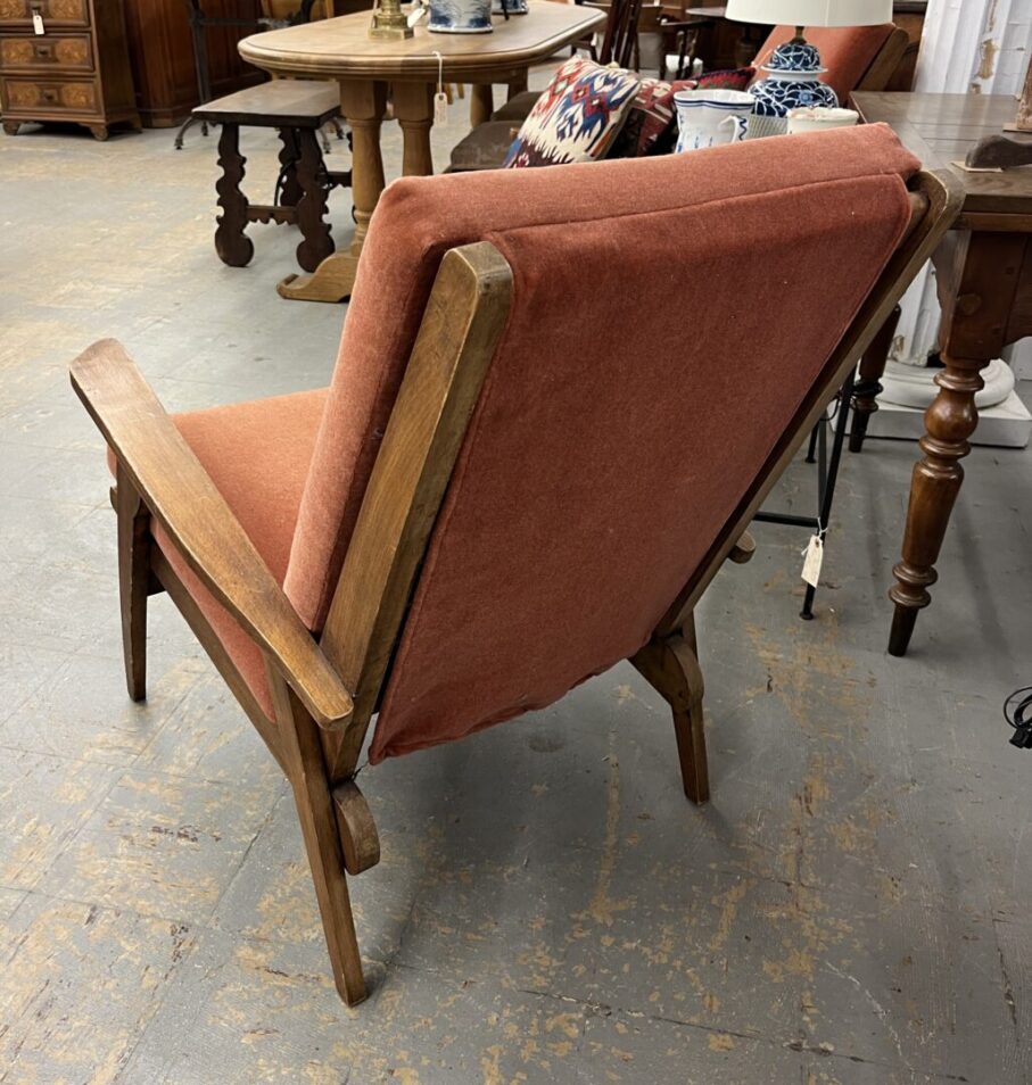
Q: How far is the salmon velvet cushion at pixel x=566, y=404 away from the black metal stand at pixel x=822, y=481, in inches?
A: Roughly 51.4 inches
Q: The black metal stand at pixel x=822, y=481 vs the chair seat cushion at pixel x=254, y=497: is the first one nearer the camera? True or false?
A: False
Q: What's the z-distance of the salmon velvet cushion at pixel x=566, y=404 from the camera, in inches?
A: Roughly 73.9 inches
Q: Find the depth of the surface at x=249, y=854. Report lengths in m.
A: Roughly 2.525 metres
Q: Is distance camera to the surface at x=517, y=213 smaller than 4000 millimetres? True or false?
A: True
